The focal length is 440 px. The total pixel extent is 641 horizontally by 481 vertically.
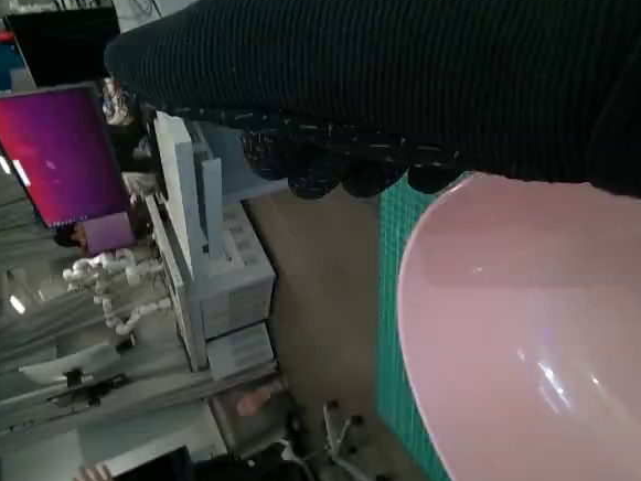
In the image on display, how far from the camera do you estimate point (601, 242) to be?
17.8 cm

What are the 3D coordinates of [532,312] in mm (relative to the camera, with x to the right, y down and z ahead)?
(105, 36, 221)

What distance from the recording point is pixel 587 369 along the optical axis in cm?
21.9

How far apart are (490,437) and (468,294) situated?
2.81 inches

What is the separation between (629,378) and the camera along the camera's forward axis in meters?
0.205

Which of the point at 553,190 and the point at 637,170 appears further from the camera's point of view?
the point at 553,190

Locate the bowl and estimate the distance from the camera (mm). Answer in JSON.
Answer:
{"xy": [535, 351], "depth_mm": 228}

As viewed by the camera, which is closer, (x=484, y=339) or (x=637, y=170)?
(x=637, y=170)

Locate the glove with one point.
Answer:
(425,74)

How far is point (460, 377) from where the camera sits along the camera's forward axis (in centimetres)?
22.5

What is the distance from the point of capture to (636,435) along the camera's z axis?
0.657ft

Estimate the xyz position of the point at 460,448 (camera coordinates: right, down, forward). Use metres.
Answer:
(0.068, 0.101, 0.216)

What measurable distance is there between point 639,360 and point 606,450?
0.045 metres

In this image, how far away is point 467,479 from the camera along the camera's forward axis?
0.209 meters

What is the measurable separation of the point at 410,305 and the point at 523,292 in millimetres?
55

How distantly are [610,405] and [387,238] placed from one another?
11.47 inches

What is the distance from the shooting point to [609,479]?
19.8 cm

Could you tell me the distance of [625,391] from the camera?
0.206 m
